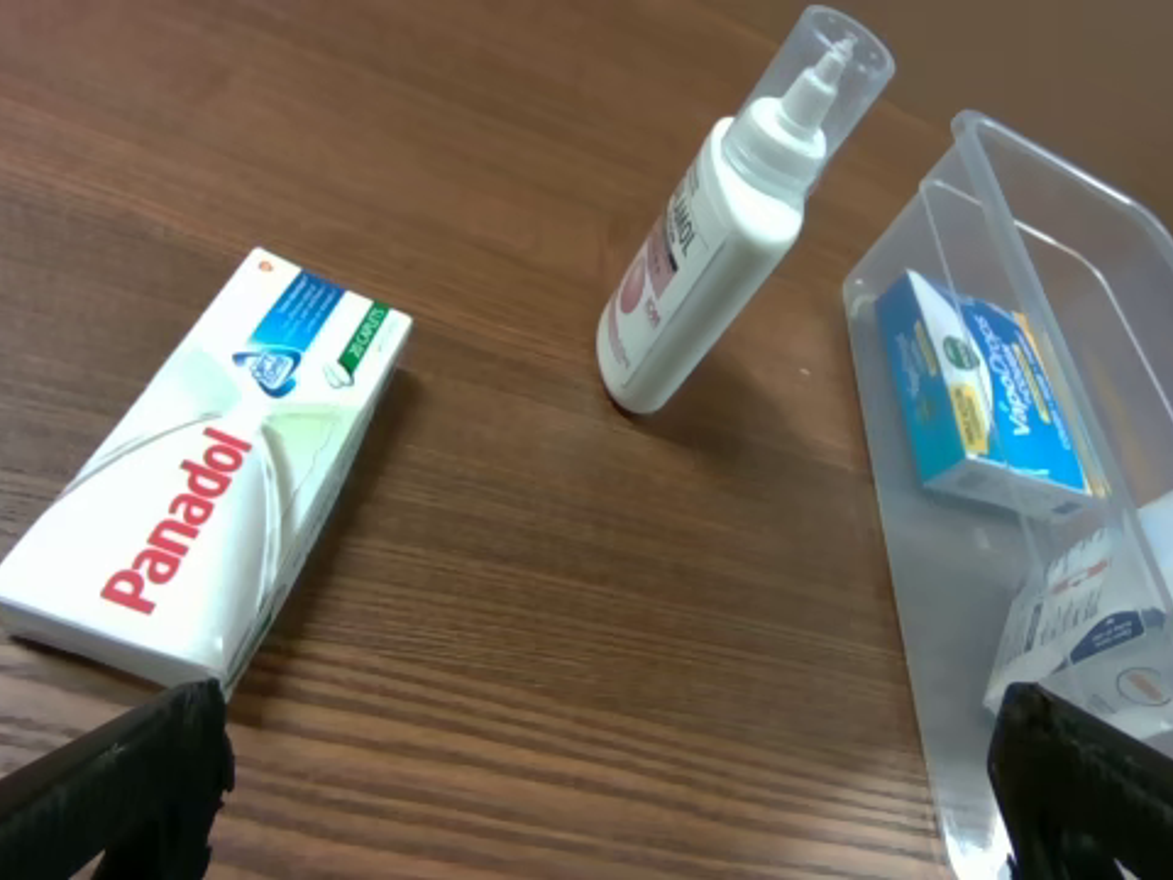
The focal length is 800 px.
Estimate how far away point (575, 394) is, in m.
0.294
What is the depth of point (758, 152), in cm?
22.8
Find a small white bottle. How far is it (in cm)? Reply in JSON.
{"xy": [724, 233], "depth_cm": 23.3}
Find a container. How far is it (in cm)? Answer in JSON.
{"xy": [1049, 221], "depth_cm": 37.7}
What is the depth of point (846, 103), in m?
0.220
